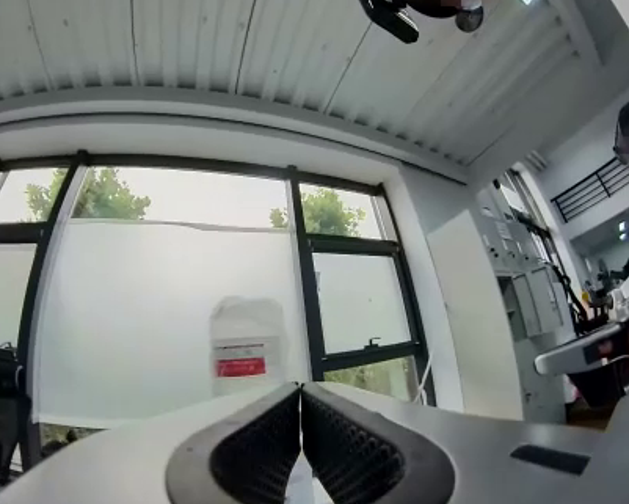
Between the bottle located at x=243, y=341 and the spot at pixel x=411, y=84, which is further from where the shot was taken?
the spot at pixel x=411, y=84
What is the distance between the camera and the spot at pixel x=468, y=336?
4.4 feet
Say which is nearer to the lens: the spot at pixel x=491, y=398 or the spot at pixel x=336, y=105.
the spot at pixel x=491, y=398
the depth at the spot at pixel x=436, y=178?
7.6 feet
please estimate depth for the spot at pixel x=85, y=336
3.0 feet
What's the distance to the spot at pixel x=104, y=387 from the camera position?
2.8 feet
